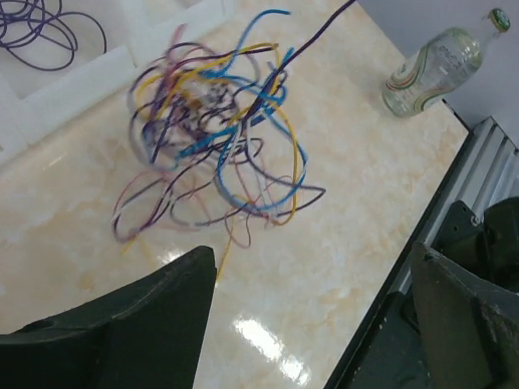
Q1. What side-to-side motion aligns the claw with the small bottle (m)?
A1. Should be 0.160 meters right.

Q2. What left-right shift would put the TCP in line with the white compartmented plastic tray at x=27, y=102 (m)?
A2. 0.191 meters left, approximately.

Q3. The white compartmented plastic tray: how far in front of the fingers, along the direction the hand points (m)?
A3. 0.137 meters ahead.

Q4. Advance the TCP 0.2 meters along its approach direction: would it remain short of the small bottle?
A4. Yes

